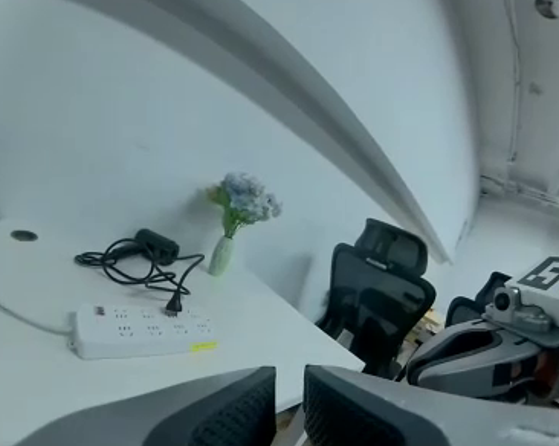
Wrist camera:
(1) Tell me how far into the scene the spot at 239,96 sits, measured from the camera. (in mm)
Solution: Close to 760 millimeters.
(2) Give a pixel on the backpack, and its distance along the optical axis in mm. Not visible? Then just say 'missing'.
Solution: missing
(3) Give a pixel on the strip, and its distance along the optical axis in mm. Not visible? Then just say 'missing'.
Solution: 141,333, 289 millimeters
